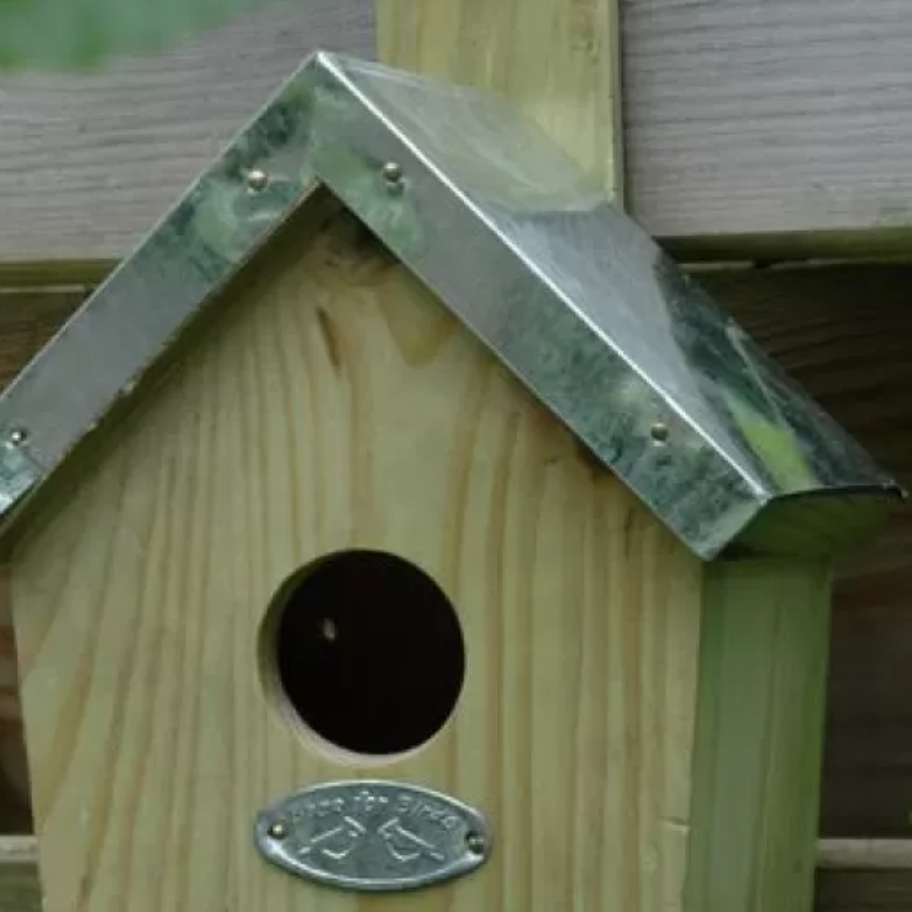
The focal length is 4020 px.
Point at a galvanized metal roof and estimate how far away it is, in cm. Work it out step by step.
Pixel: (475, 268)
Endpoints: (108, 277), (895, 489)
Apparent span = sqrt((895 - 108)^2 + (489 - 277)^2) = 815 px
Real span ≈ 12.7 cm
Distance from the camera = focal length * real span / apparent span = 4020 * 12.7 / 815 = 62.6 cm
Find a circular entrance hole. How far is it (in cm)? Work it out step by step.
Pixel: (365, 650)
Endpoints: (301, 572), (431, 737)
Apparent span = sqrt((431 - 301)^2 + (737 - 572)^2) = 210 px
Real span ≈ 3.8 cm
Distance from the camera = focal length * real span / apparent span = 4020 * 3.8 / 210 = 72.7 cm
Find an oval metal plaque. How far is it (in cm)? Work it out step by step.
Pixel: (374, 834)
Endpoints: (255, 831), (489, 842)
Apparent span = sqrt((489 - 255)^2 + (842 - 831)^2) = 234 px
Real span ≈ 3.7 cm
Distance from the camera = focal length * real span / apparent span = 4020 * 3.7 / 234 = 63.6 cm
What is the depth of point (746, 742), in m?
0.64
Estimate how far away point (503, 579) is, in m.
0.62
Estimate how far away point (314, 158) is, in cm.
62.4
